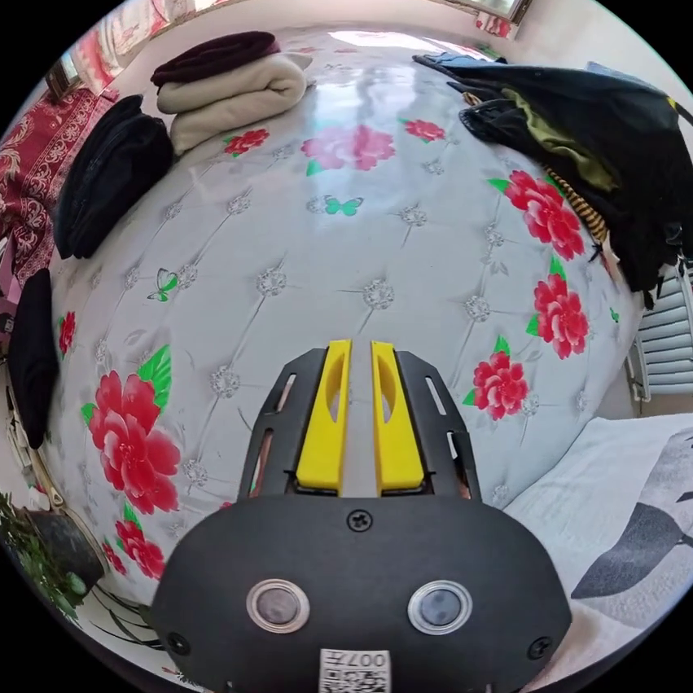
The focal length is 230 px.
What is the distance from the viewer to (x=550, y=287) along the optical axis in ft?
0.75

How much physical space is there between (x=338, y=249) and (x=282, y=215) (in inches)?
3.23

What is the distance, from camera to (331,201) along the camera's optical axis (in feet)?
0.77

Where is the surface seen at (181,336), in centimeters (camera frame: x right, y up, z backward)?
(-17.9, 1.0, -21.2)

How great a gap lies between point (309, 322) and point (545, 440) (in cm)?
31.2

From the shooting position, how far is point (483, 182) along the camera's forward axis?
247 millimetres

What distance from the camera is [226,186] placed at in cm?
24.3

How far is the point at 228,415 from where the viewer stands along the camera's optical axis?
0.664 feet

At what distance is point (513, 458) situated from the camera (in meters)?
0.20

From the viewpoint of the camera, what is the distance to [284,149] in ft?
0.83

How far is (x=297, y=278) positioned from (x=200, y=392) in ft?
0.50

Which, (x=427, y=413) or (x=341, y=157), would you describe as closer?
(x=427, y=413)

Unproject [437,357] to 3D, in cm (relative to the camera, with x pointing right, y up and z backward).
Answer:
(9.0, -1.1, -21.4)

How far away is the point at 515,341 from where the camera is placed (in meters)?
0.22

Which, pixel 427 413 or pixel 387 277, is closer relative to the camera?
pixel 427 413

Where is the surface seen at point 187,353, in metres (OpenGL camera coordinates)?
(-0.168, -0.007, -0.210)

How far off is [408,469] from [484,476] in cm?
21.2

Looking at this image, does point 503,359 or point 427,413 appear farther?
point 503,359

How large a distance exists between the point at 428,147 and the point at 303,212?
232mm

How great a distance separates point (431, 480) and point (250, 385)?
0.19 m

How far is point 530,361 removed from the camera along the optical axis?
215 millimetres
